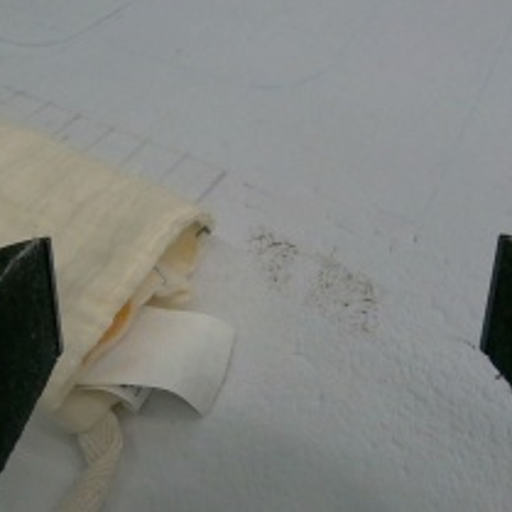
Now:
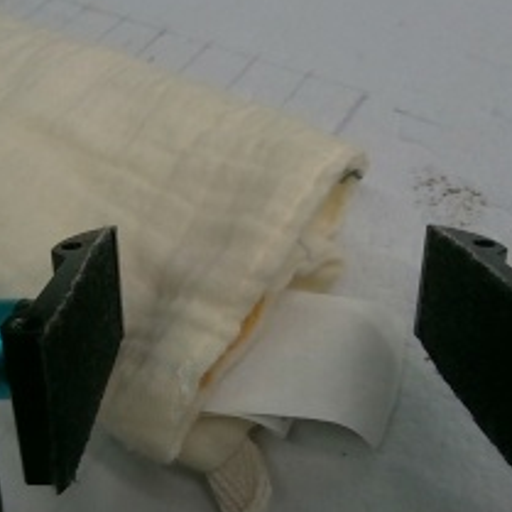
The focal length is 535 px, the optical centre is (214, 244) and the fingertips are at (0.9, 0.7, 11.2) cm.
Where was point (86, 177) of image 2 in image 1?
[6, 219]
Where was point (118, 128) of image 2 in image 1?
[34, 187]
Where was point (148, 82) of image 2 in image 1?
[61, 156]
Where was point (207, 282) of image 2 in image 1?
[91, 287]
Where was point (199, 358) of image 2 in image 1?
[84, 342]
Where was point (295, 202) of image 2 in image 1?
[155, 237]
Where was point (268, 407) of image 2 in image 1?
[127, 380]
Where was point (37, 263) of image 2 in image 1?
out of view
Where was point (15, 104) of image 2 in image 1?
out of view
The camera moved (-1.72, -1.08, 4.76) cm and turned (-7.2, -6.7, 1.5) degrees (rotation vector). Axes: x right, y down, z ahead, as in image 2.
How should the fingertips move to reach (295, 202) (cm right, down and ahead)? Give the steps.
In image 1: (155, 237)
Lens distortion: small
Without the rotation = (155, 237) rotated by (7.2, 6.7, -1.5) degrees = (217, 170)
Parallax in x = 217 - 295 = -78 px
Pixels from centre = 217 - 214 = 3 px
Depth = (focal length * move right - pixels from centre * move ahead) / parallax = (535 * (-1.72) - 3 * 4.76) / (-78) = (-920.2 - 14.28) / (-78) = -934.48 / (-78) = 12.0 cm
Right of the camera = (x - centre x) * depth / focal length = (295 - 214) * 12.0 / 535 = 1.8 cm
Down from the camera = (y - centre y) * depth / focal length = (202 - 244) * 12.0 / 535 = -0.9 cm
Offset = (right, down, depth) - fingertips = (1.8, -0.9, 12.0) - (0.9, 0.7, 11.2) = (0.9, -1.6, 0.8) cm
Between the fingers? maybe
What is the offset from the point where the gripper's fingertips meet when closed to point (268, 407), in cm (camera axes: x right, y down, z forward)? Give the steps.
In image 1: (127, 380)
Lens distortion: small
Without the rotation = (127, 380) rotated by (7.2, 6.7, -1.5) degrees = (194, 310)
Parallax in y = 310 - 407 = -97 px
Pixels from centre = 310 - 244 = 66 px
Depth = (focal length * move down - pixels from centre * move ahead) / parallax = (535 * (-1.08) - 66 * 4.76) / (-97) = (-577.8 - 314.16) / (-97) = -891.96 / (-97) = 9.2 cm
Right of the camera = (x - centre x) * depth / focal length = (268 - 214) * 9.2 / 535 = 0.9 cm
Down from the camera = (y - centre y) * depth / focal length = (407 - 244) * 9.2 / 535 = 2.8 cm
Offset = (right, down, depth) - fingertips = (0.9, 2.8, 9.2) - (0.9, 0.7, 11.2) = (0.0, 2.1, -2.0) cm
Between the fingers? maybe
